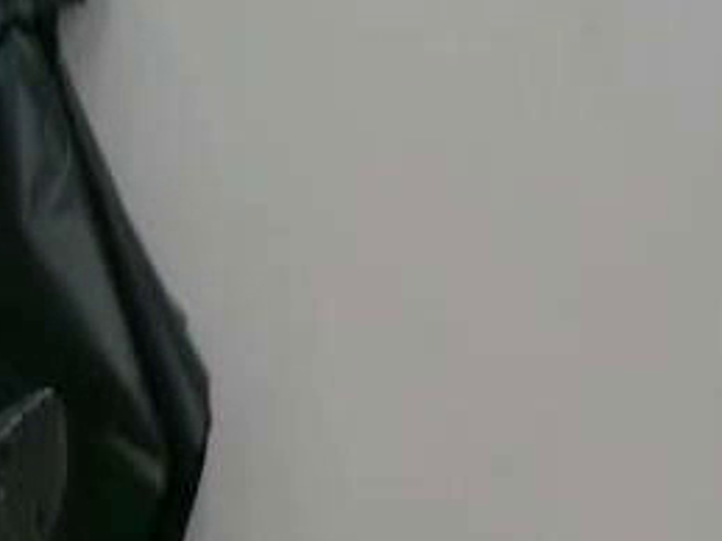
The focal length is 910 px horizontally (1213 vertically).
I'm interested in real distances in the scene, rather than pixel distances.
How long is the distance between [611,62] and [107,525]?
0.291 metres

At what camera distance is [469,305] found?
1.476 ft

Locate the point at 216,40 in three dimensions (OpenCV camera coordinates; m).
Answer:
(-0.070, -0.082, 0.450)

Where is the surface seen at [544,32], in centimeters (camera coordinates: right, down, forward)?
(9.0, -8.6, 45.6)

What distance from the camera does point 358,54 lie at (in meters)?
0.452

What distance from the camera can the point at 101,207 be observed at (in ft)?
1.330

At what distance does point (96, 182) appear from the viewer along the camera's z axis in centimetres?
41.1

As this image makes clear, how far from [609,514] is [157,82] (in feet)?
0.898

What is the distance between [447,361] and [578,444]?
7.3 cm

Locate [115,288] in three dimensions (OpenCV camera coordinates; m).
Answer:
(-0.107, 0.007, 0.397)

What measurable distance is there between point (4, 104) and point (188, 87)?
9.0 cm

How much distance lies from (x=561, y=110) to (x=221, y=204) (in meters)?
0.170

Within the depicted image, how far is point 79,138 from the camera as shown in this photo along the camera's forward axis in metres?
0.413

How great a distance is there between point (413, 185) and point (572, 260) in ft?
0.273

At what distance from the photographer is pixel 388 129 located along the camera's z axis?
45.2 centimetres

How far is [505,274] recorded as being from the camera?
451mm

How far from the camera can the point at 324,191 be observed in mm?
450

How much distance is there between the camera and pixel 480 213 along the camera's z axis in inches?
17.79
